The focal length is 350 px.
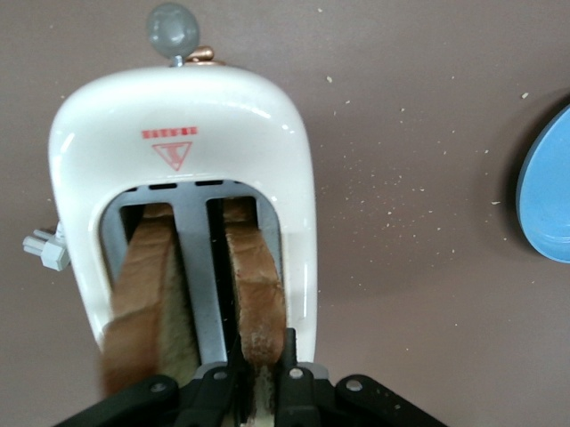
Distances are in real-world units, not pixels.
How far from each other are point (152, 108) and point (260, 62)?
0.177 meters

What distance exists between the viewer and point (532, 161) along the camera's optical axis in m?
0.333

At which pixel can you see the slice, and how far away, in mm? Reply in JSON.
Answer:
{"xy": [256, 294], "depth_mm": 136}

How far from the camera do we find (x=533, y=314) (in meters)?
0.442

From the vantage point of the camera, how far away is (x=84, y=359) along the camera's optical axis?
38.3 centimetres

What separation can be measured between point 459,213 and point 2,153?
44.4 centimetres

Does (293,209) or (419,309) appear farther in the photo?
(419,309)

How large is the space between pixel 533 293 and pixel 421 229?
7.46 inches

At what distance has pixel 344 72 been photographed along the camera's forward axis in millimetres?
307

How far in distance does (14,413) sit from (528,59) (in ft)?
2.182

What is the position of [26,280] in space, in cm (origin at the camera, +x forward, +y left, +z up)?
(34.2, 26.2, -6.3)

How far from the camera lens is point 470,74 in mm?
321

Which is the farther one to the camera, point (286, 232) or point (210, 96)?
point (286, 232)

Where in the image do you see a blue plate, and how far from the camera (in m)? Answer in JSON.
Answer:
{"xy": [548, 191], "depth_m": 0.369}

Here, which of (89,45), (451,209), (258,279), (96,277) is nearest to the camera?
(258,279)

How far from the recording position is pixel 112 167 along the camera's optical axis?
15.2 centimetres

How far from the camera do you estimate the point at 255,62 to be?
0.970 feet

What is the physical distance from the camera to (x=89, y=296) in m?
0.173

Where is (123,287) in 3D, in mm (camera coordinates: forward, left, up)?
(146, 70, -30)
